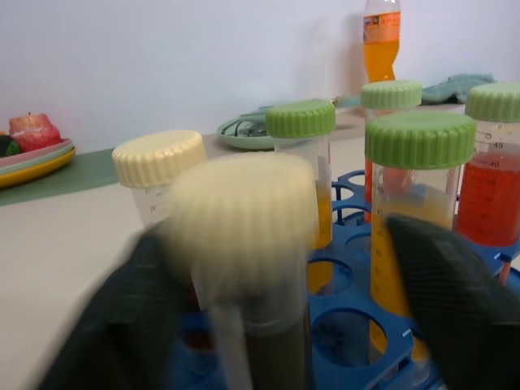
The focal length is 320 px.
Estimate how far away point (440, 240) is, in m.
0.08
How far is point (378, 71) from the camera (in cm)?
57.9
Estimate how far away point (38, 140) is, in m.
0.52
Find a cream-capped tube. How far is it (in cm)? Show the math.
Position in the image: (149, 162)
Opposite edges: (127, 186), (206, 160)
Span in the image = sqrt((206 - 127)^2 + (186 - 160)^2) = 83 px
Actual span ≈ 3.1 cm
Depth = focal length * actual span / span in the image = 320 * 3.1 / 83 = 12.0 cm
